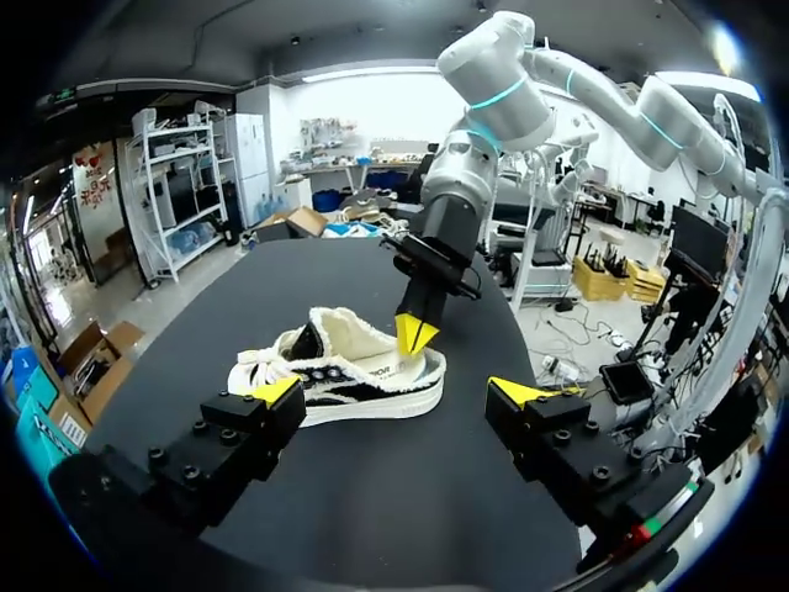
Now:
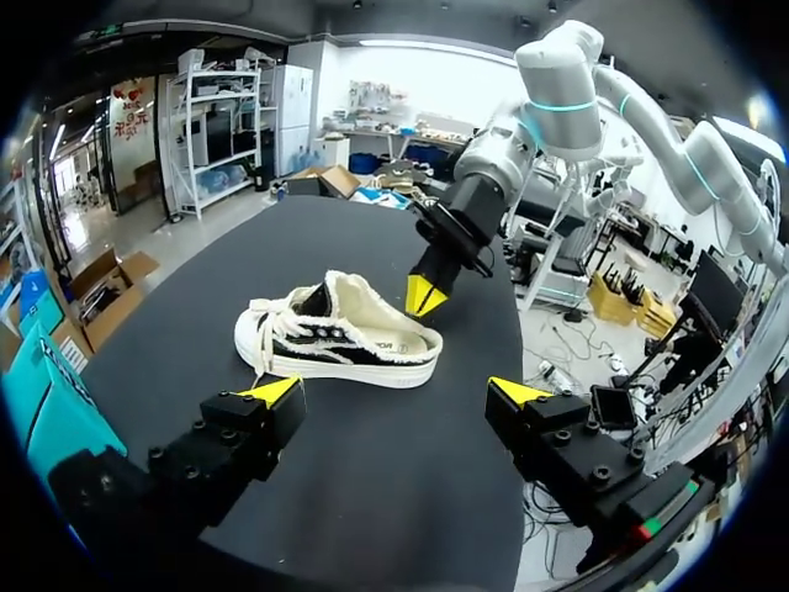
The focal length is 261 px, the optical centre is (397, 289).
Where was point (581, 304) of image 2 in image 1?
[568, 291]
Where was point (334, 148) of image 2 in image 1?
[296, 190]
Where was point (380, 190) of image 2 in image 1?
[348, 223]
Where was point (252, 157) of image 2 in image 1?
[217, 212]
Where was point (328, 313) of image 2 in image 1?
[320, 353]
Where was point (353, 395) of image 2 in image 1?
[363, 433]
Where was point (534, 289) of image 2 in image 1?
[520, 288]
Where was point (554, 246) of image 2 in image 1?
[529, 242]
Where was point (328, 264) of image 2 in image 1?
[311, 303]
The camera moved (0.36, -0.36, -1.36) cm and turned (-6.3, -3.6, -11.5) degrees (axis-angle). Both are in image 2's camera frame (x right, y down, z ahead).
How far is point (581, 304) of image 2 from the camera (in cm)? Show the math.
Match in image 1: (568, 291)
Lens distortion: too large to triangulate
Estimated depth ≈ 164.9 cm
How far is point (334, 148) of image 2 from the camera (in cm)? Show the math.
Match in image 1: (296, 190)
Lens distortion: too large to triangulate
Estimated depth ≈ 316.8 cm
